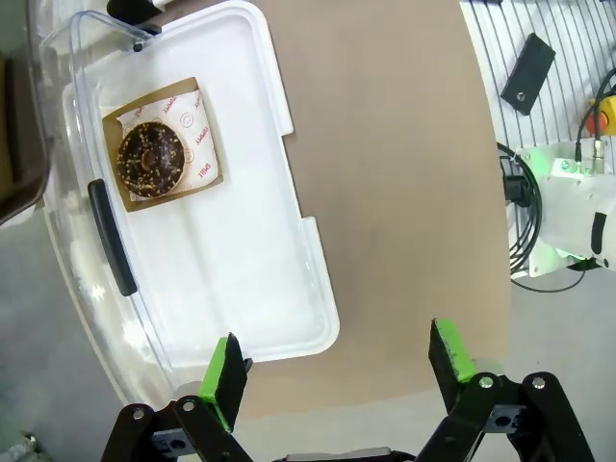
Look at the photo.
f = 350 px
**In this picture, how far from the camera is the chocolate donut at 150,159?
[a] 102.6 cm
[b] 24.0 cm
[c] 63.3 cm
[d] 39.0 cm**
[d]

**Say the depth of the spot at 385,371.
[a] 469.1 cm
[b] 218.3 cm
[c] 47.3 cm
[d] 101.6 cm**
[c]

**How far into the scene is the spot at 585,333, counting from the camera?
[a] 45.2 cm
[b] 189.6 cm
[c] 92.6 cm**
[c]

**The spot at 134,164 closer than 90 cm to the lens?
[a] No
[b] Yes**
[b]

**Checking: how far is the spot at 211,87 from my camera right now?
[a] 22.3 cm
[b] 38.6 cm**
[b]

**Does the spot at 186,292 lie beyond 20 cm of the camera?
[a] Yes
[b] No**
[a]

